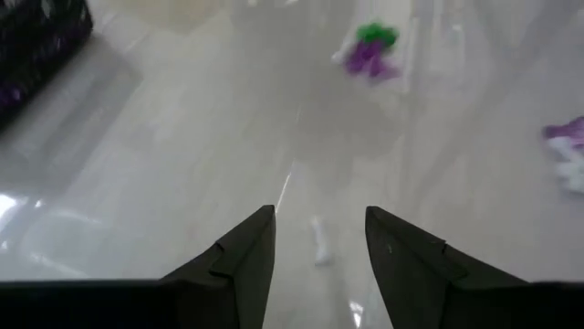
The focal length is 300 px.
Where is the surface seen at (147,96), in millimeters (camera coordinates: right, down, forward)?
(-106, -51, 211)

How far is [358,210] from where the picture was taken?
16.3 cm

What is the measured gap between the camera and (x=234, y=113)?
20.1 centimetres

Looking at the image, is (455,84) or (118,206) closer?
(118,206)

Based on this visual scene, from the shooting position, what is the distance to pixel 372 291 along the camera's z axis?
0.140 m

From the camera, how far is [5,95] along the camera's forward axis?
189 mm

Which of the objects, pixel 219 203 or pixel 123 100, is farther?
pixel 123 100

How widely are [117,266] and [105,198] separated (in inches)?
1.67

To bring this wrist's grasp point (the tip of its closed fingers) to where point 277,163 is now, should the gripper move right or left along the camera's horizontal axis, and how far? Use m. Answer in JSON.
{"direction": "left", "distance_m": 0.020}

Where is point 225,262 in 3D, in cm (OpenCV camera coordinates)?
(-1.5, 2.1, 6.4)

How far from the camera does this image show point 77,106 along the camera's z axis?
20.6cm

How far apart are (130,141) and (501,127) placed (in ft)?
0.793

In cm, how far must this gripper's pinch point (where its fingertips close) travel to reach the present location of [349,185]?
6.6

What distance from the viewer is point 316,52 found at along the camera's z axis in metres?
0.235

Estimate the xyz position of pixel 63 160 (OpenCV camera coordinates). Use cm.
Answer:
(-14.4, -0.4, 18.2)

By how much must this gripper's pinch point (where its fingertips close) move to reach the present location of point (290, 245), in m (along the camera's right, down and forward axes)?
(-0.012, 0.021, 0.043)

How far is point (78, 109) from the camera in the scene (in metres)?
0.205

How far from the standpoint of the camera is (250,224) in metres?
0.088

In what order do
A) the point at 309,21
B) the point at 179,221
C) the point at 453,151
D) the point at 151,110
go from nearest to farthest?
the point at 179,221
the point at 453,151
the point at 151,110
the point at 309,21

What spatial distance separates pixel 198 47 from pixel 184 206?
0.143m

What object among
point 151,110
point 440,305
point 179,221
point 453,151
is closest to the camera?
point 440,305

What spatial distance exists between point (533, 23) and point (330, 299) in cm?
28.9

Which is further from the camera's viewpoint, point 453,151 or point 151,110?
point 151,110

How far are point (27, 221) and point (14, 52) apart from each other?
0.111 m

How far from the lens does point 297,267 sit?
14.7 cm

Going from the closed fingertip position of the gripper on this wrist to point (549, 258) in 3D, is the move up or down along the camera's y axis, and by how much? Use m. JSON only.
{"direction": "down", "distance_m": 0.027}

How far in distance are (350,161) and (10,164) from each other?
0.210 m
